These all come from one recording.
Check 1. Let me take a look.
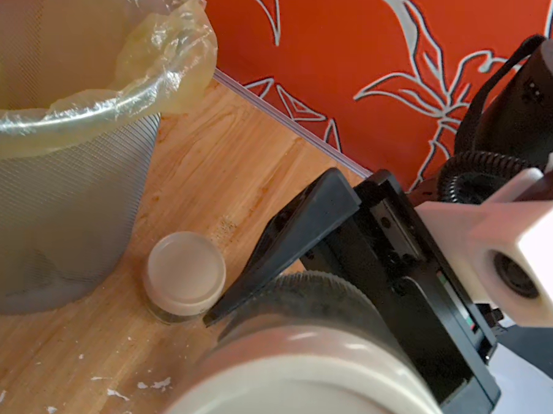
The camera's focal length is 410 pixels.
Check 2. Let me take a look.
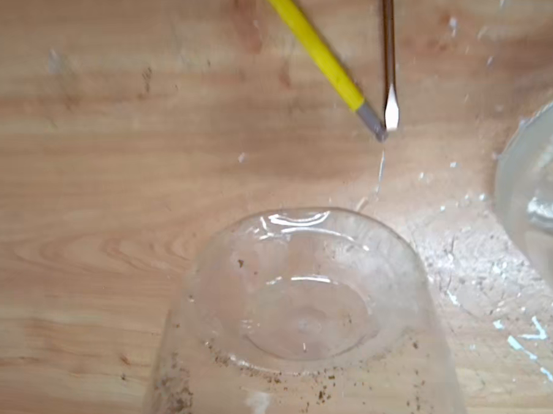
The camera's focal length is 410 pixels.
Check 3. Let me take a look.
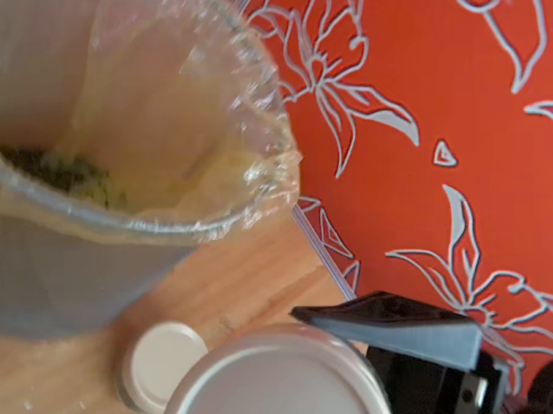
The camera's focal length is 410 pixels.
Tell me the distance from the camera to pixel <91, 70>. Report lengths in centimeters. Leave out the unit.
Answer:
42.1
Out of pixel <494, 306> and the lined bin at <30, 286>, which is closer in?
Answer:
lined bin at <30, 286>
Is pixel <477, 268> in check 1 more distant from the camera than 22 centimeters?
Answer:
no
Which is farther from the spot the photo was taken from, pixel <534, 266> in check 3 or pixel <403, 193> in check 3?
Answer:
pixel <403, 193> in check 3
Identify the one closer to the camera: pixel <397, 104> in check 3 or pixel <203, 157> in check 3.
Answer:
pixel <203, 157> in check 3
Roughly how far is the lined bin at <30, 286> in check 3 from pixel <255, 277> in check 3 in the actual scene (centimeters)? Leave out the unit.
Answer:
33.9
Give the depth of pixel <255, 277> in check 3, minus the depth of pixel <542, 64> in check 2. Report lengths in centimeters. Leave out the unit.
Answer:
44.6
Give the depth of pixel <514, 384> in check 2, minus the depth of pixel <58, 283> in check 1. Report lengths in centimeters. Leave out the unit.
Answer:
-18.6
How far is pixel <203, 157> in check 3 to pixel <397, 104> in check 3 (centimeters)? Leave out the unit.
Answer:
38.7
